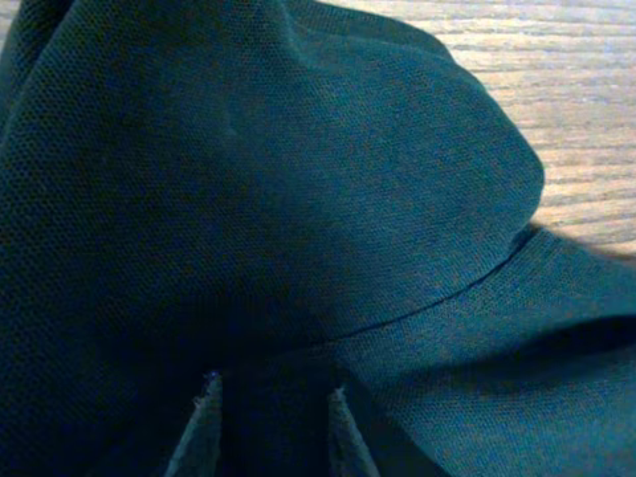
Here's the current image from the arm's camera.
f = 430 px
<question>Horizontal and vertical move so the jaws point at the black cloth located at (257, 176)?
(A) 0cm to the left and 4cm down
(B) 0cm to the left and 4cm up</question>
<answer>(B)</answer>
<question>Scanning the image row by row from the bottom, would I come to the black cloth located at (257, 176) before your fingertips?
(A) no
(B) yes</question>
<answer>(A)</answer>
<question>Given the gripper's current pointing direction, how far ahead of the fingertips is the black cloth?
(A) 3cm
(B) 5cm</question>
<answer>(A)</answer>
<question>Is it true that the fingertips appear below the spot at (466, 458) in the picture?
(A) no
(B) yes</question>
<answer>(A)</answer>
